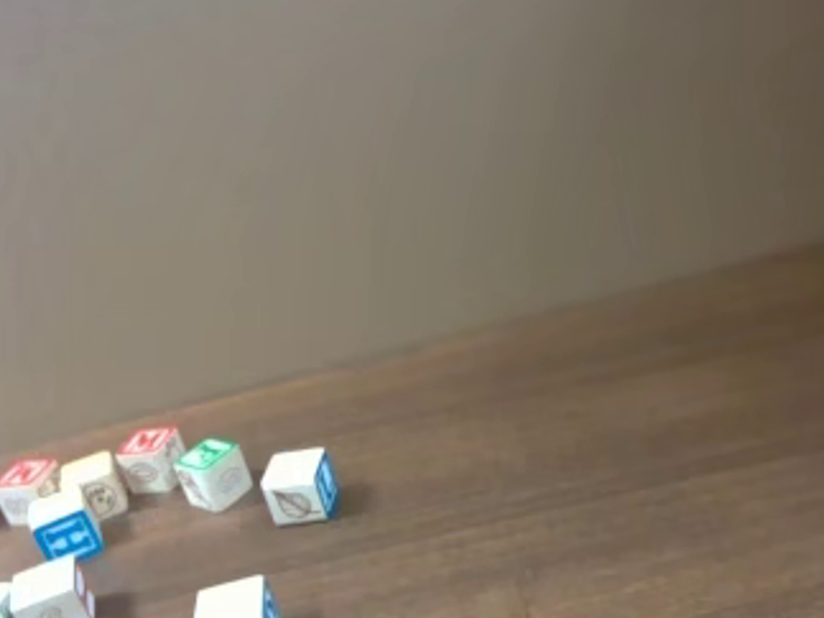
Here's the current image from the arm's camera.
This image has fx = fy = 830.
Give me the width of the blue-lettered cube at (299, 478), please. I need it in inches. Best guess: 1.5in.
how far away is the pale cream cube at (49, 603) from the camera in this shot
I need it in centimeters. The camera is 39.5cm from the pale cream cube at (49, 603).
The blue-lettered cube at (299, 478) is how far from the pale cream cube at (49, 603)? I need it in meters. Looks like 0.134m.
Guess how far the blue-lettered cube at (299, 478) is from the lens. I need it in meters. It's about 0.444m away.
